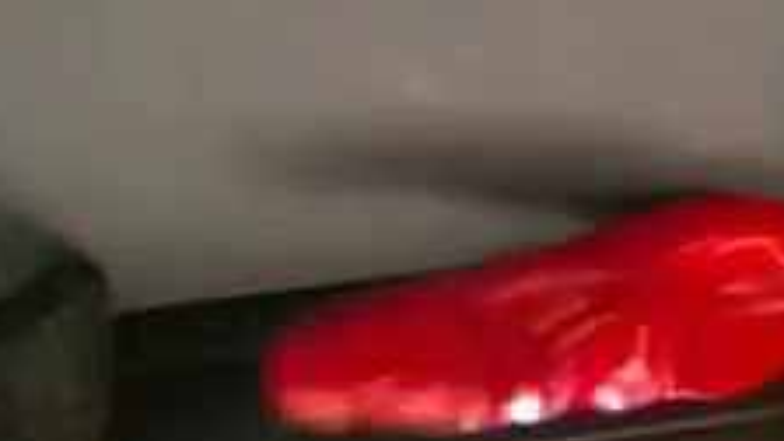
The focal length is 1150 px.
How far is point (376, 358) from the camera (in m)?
0.099
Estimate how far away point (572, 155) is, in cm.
10.1
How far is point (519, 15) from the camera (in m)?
0.083
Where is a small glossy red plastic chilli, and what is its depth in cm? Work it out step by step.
Location: (670, 309)
Edge pixels: (542, 250), (563, 410)
Size in pixels = sqrt((563 - 542)^2 + (410 - 250)^2) = 161 px
True size: about 1.4 cm
Depth = focal length * true size / size in pixels = 1150 * 1.4 / 161 = 10.0 cm
